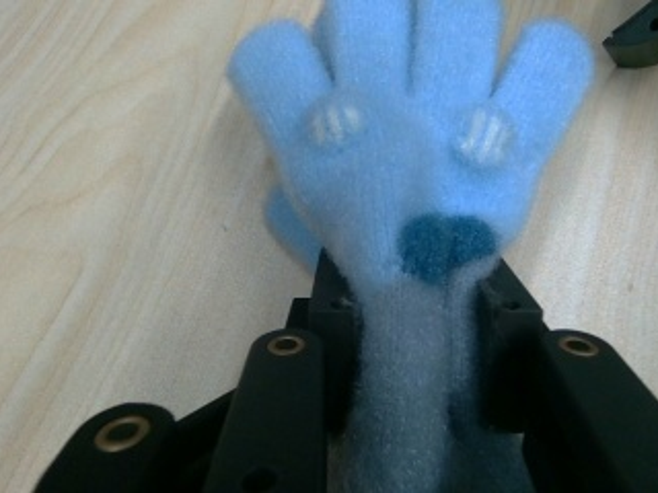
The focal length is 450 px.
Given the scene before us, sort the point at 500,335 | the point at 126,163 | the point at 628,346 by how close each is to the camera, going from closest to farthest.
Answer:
the point at 500,335, the point at 628,346, the point at 126,163

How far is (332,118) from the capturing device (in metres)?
0.087

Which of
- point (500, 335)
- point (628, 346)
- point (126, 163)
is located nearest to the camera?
point (500, 335)

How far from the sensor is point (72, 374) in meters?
0.115

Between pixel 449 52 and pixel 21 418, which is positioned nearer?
pixel 449 52

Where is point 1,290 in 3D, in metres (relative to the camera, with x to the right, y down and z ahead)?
(-0.085, 0.012, 0.123)

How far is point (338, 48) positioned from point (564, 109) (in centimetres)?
4.9

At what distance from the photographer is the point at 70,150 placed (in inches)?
5.27

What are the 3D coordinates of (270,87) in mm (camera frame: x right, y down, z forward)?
(-12, -33, 93)

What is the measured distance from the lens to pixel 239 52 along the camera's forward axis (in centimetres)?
9.6

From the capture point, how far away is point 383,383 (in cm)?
7.7

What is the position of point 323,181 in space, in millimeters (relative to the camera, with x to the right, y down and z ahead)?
(-1, -13, 88)

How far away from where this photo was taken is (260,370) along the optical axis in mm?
66

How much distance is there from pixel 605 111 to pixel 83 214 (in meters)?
0.151

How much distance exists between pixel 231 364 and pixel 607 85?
0.133 m

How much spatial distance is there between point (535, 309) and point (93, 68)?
143 millimetres

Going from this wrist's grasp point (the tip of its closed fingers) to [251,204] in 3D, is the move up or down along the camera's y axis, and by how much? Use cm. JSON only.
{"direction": "up", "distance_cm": 1.9}

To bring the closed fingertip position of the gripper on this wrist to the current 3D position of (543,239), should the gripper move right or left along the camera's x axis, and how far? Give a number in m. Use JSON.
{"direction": "right", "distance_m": 0.038}

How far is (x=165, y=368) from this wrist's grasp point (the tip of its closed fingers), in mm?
64

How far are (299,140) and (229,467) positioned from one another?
0.061 meters

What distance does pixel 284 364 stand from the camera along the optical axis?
0.067 m

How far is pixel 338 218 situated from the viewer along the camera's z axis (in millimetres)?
86

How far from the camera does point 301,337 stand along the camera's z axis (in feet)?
0.243

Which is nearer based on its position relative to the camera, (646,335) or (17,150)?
(646,335)

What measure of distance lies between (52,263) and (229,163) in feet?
0.175

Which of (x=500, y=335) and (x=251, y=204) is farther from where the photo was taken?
(x=251, y=204)

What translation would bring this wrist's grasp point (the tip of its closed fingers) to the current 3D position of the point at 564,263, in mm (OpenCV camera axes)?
(43, -3, 0)
